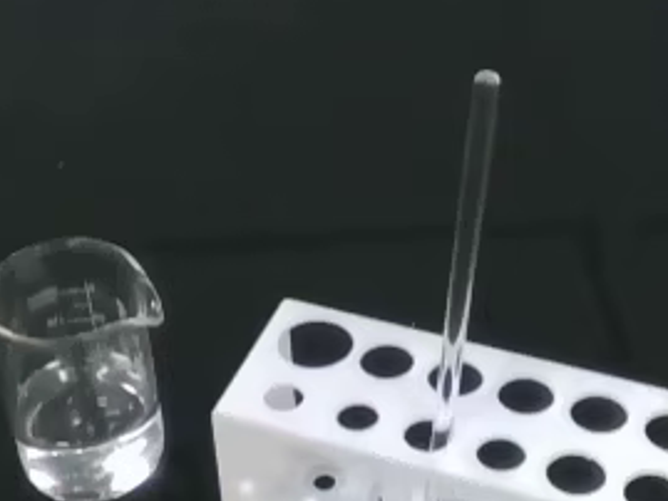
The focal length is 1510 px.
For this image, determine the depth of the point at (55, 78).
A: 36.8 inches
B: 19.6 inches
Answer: A
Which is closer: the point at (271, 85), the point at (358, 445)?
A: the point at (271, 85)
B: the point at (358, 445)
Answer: B
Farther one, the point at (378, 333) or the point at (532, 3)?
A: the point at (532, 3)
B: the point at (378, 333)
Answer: A
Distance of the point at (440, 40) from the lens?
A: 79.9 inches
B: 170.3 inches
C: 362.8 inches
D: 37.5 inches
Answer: D
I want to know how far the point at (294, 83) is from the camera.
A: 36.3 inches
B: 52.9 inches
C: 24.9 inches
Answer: A
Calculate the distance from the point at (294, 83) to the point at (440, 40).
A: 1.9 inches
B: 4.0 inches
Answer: B
